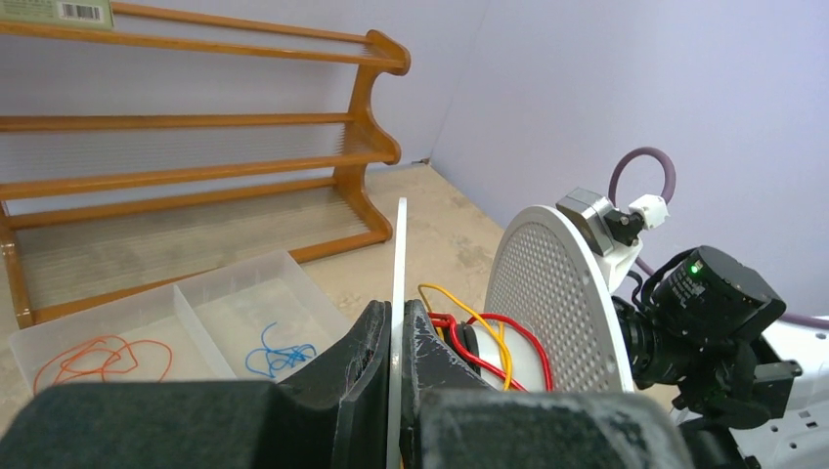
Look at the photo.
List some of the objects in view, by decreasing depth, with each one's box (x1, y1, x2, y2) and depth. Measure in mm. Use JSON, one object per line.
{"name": "clear plastic divided tray", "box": [10, 251, 350, 392], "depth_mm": 553}
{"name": "wooden shelf rack", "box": [0, 2, 410, 328], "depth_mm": 518}
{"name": "blue wire", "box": [245, 322, 317, 379], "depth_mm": 508}
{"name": "orange wire", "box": [33, 335, 173, 394], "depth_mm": 421}

